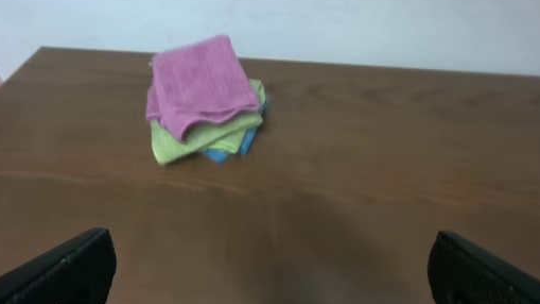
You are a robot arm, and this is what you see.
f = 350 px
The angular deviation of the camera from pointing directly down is 41 deg.
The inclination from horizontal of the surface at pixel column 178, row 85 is 9 deg.
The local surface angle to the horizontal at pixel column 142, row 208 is 0 deg.
